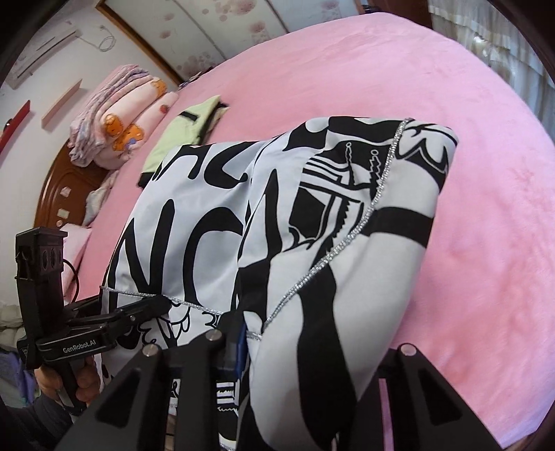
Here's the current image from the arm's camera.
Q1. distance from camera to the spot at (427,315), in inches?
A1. 5.4 in

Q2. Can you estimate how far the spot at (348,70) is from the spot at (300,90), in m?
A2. 0.125 m

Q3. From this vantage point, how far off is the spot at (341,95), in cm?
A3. 30.5 cm

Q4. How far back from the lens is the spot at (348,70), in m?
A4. 0.340 m

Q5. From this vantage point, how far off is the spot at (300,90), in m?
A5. 0.374 m

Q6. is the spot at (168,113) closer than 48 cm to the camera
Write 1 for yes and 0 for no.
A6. 0

